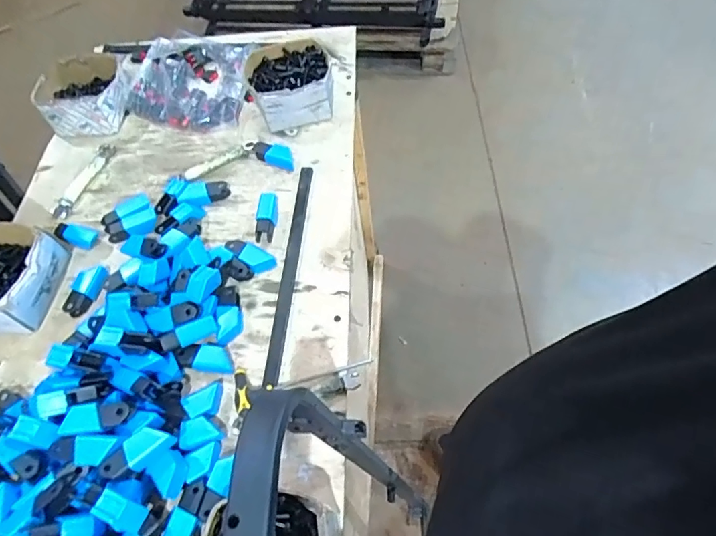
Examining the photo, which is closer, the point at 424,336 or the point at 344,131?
the point at 344,131

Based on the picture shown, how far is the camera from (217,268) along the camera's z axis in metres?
0.725

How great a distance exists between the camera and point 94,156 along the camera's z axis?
0.951 meters

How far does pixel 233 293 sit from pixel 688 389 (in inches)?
24.81

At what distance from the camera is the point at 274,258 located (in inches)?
30.17

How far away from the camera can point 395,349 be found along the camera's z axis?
1.447m

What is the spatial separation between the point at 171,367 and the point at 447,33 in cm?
196.9

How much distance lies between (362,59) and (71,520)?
210.7 cm

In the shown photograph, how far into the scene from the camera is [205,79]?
1075 millimetres

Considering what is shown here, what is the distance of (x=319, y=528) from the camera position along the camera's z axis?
508 mm

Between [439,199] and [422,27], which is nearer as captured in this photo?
[439,199]

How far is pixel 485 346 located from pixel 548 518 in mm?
1237

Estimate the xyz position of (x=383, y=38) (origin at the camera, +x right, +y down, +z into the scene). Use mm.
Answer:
(112, -1003, 2133)

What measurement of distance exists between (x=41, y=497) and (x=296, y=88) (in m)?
0.709

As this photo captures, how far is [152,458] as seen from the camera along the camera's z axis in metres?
0.576

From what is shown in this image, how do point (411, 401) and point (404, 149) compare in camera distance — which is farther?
point (404, 149)

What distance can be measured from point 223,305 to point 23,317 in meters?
0.298

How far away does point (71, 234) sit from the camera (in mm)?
826

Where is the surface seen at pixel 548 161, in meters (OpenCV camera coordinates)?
(0.716, -0.401, 1.837)

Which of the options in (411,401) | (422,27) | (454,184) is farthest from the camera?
(422,27)

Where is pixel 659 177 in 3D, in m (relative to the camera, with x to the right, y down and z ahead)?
(1.080, -0.325, 1.751)

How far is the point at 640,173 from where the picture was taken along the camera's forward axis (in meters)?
1.771

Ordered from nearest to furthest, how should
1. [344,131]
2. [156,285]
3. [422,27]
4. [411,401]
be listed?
[156,285] → [344,131] → [411,401] → [422,27]
